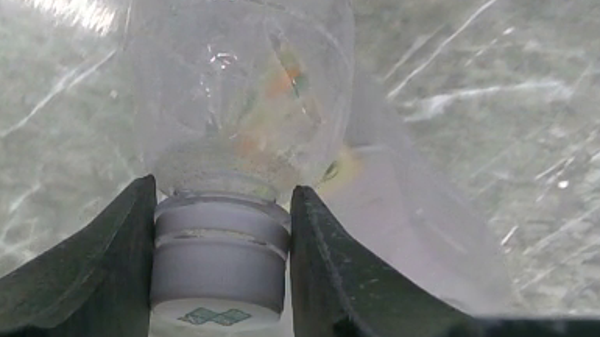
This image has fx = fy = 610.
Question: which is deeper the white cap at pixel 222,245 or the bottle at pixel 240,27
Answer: the bottle

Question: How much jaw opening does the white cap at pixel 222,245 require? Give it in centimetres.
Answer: About 3 cm across.

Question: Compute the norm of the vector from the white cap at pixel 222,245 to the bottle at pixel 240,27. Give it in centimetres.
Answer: I get 5 cm.

